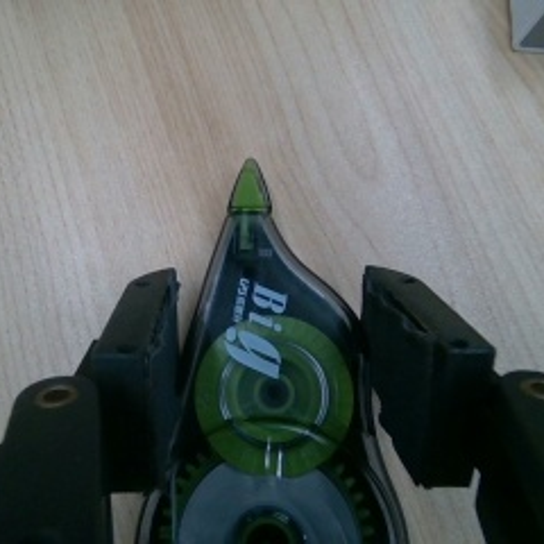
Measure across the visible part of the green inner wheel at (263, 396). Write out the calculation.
Physical size ≈ 2.4 cm
Opposite edges: (196, 396), (352, 396)
Size in the image = 352 - 196 = 156 px
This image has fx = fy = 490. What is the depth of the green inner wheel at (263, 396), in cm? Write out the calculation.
Depth = focal length · physical size / size in the image = 490 · 2.4 / 156 = 7.5 cm
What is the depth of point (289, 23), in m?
0.132
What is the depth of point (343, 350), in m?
0.079
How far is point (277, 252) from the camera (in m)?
0.085
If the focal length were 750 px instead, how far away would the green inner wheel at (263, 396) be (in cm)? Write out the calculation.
Depth = focal length · physical size / size in the image = 750 · 2.4 / 156 = 11.5 cm
